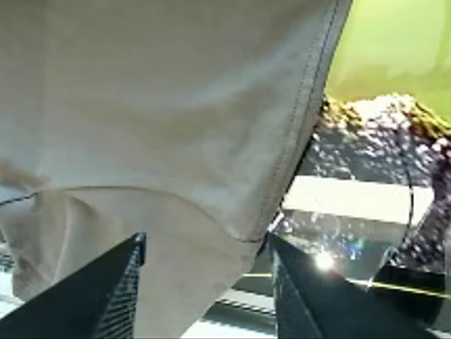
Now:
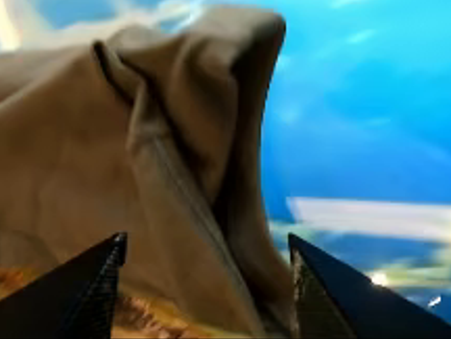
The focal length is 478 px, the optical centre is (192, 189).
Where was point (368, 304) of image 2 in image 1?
on the gripper
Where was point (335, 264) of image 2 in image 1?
on the gripper
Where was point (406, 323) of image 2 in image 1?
on the gripper
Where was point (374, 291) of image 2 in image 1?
on the gripper
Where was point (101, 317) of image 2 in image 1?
on the gripper
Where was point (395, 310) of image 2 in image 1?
on the gripper
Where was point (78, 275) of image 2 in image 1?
on the gripper
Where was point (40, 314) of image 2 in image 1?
on the gripper
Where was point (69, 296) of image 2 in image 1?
on the gripper
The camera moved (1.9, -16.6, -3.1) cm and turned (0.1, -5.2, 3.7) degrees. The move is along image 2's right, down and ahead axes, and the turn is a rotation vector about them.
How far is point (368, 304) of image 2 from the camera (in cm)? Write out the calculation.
In image 1: it moves with the camera, so can't triangulate
Estimated depth ≈ 11.3 cm
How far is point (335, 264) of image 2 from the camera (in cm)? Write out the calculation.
In image 1: it moves with the camera, so can't triangulate
Estimated depth ≈ 13.8 cm
